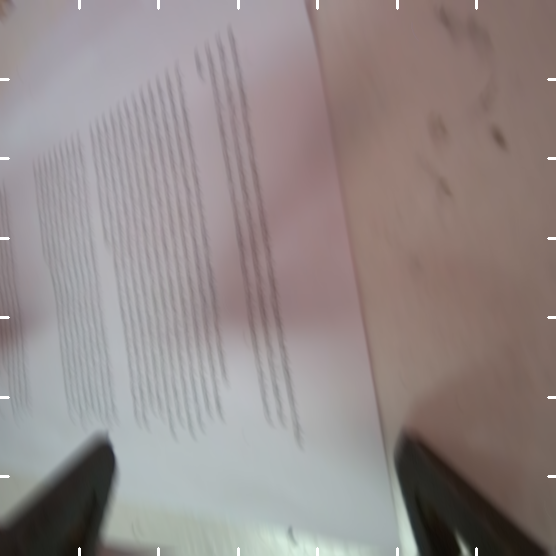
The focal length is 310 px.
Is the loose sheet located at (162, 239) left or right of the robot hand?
left
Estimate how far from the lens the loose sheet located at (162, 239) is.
~5.6 inches
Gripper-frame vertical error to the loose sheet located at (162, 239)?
1.5 inches up
